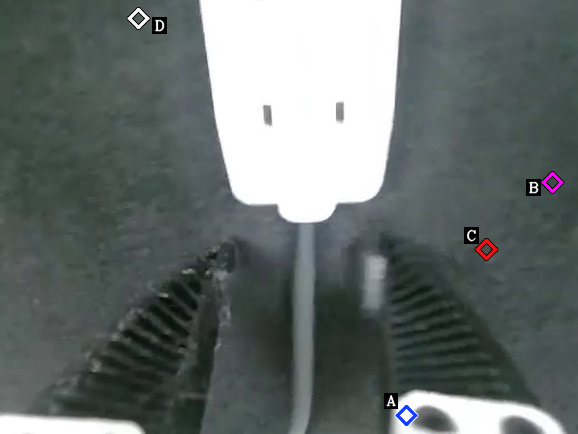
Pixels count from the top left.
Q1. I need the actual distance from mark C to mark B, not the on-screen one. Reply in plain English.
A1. The actual distance between mark C and mark B is close to 2.1 cm.

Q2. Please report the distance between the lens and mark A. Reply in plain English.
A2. Mark A sits 7.9 cm from the camera.

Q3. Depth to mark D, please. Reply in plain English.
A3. Relative to the camera, mark D sits at a depth of 9.4 cm.

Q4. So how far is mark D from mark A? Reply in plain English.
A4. A string stretched from mark D to mark A would measure 8.2 cm.

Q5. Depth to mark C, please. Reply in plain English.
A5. The distance from the camera to mark C is 12.1 cm.

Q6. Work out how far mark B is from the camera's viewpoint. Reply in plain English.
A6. The camera is separated from mark B by 11.2 cm.

